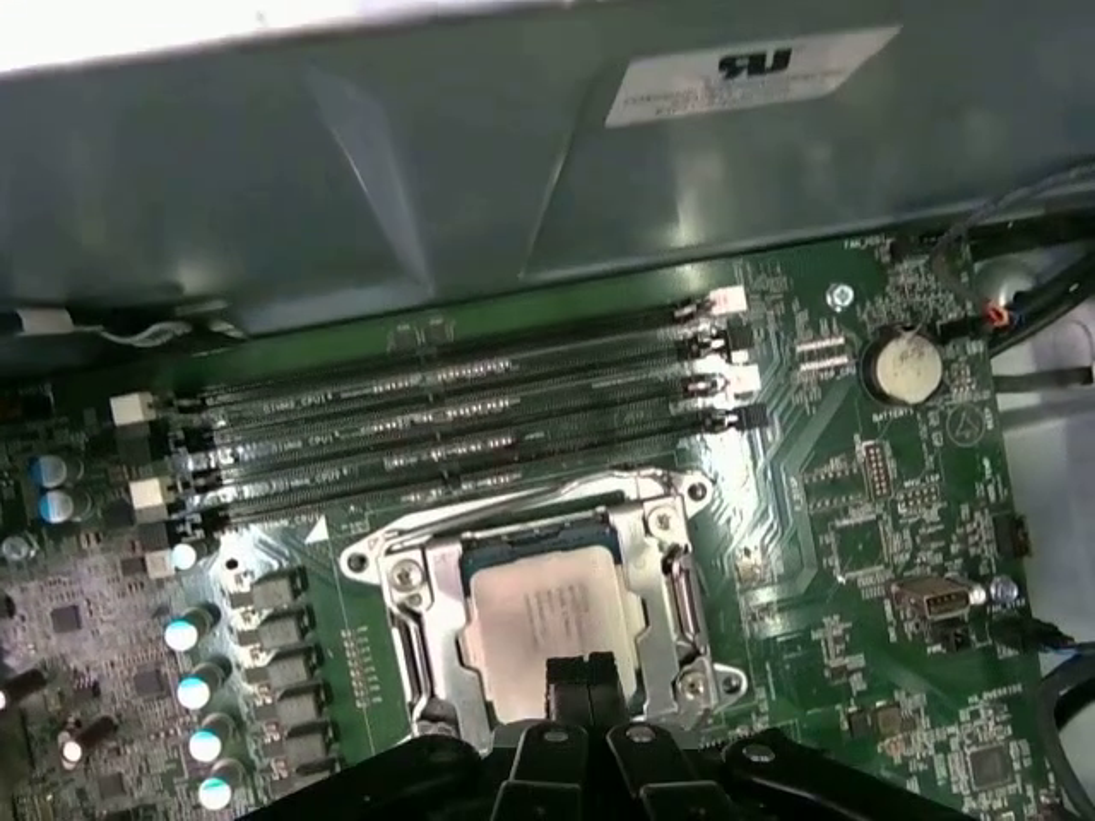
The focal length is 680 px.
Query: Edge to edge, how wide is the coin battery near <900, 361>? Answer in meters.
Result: Around 0.023 meters across.
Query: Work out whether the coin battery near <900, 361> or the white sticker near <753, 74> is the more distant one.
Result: The coin battery, I'd say.
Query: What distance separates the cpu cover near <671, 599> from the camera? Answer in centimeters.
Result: 18.4 centimeters from the camera.
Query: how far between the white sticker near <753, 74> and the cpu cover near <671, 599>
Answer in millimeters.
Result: My estimate is 140 millimeters.
